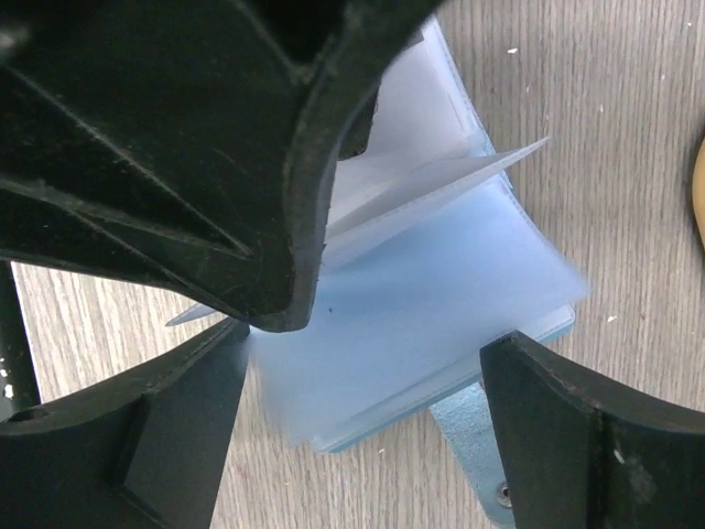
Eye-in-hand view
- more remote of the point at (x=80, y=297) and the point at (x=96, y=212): the point at (x=80, y=297)
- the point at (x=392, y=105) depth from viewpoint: 0.140 m
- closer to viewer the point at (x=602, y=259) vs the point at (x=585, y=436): the point at (x=585, y=436)
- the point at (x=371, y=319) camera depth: 0.155 m
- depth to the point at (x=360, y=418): 0.153 m
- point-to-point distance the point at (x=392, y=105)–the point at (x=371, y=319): 0.066 m
